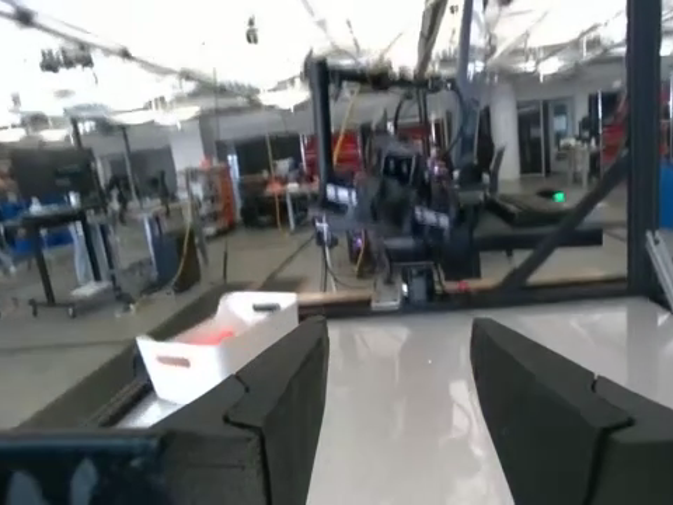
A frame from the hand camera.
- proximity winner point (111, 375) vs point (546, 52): Point (111, 375)
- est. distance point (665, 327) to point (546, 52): 4.26 m
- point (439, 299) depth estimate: 0.78 m
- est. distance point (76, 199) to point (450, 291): 4.14 m
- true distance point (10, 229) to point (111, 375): 2.34 m
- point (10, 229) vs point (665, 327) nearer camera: Point (665, 327)
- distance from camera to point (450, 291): 0.79 m
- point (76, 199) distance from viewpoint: 4.07 m
